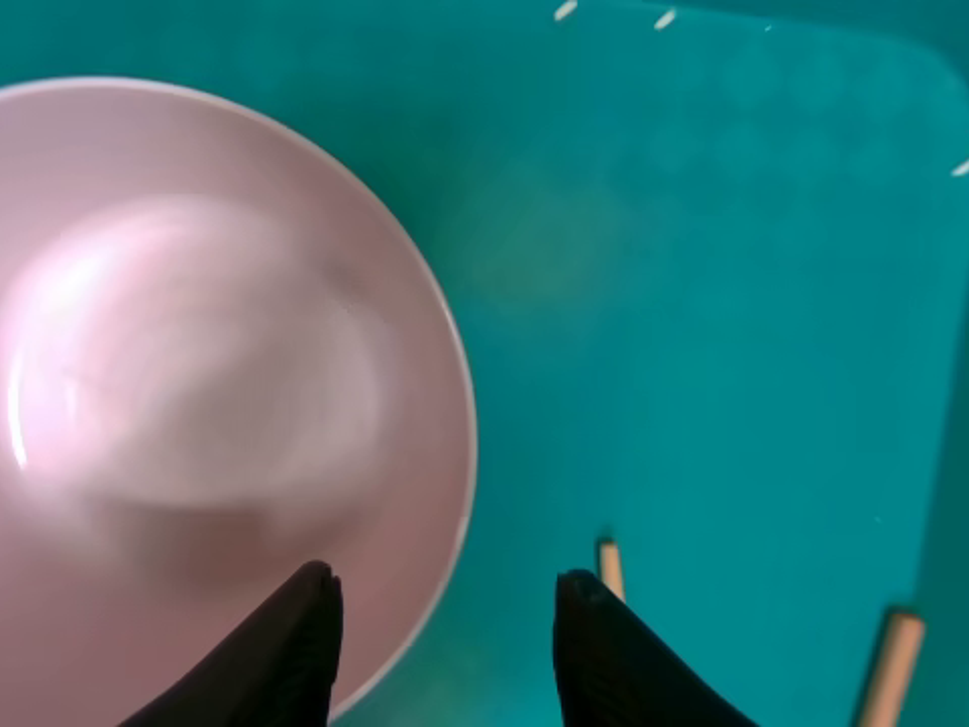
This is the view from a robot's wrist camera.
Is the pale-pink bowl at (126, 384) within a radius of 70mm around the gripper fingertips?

No

